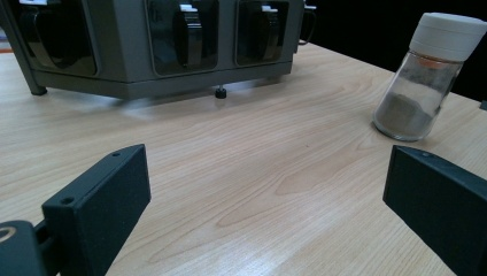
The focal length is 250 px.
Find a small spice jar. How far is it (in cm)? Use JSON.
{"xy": [428, 74], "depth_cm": 27.5}
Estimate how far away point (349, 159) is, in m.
0.27
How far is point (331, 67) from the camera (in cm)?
56.5
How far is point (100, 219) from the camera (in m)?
0.07
